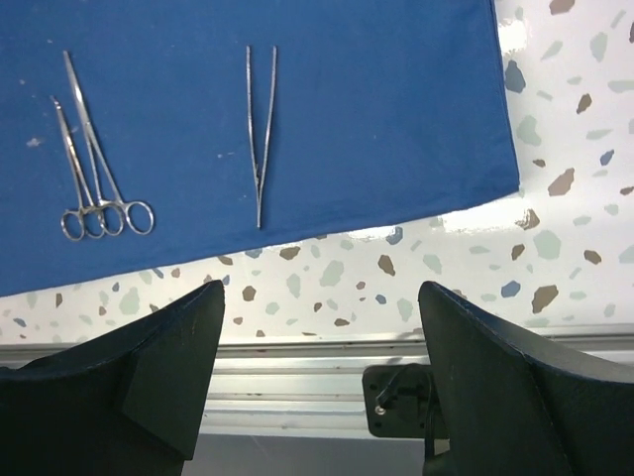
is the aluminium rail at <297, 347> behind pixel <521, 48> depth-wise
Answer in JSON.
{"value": true}

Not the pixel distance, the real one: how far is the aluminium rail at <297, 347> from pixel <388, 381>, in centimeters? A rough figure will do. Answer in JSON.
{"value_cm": 9}

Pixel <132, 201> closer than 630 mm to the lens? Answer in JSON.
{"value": true}

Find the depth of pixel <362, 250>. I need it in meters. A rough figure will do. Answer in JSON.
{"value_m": 0.32}

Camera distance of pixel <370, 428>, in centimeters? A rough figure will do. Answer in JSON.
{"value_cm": 36}

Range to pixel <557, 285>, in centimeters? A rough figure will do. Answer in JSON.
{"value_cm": 30}

